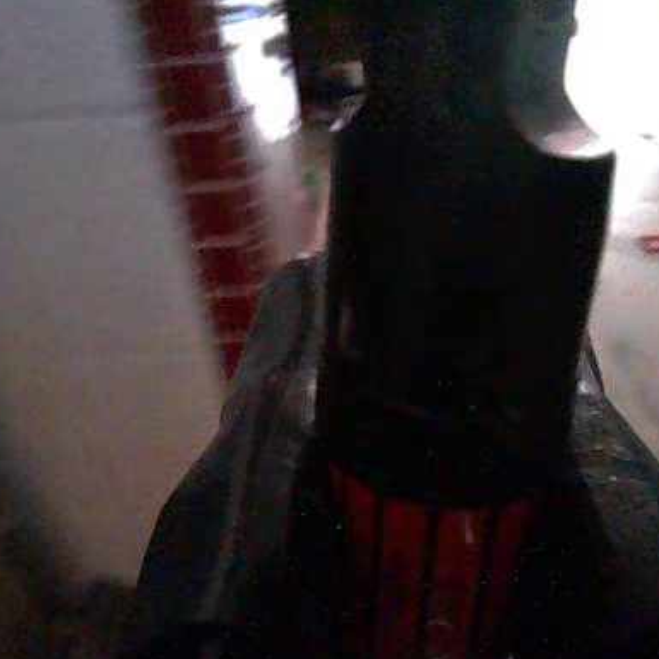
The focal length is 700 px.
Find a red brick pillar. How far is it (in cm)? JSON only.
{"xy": [206, 117], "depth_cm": 51.2}
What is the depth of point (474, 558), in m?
0.063
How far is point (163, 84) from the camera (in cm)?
50.5
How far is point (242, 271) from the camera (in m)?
0.581
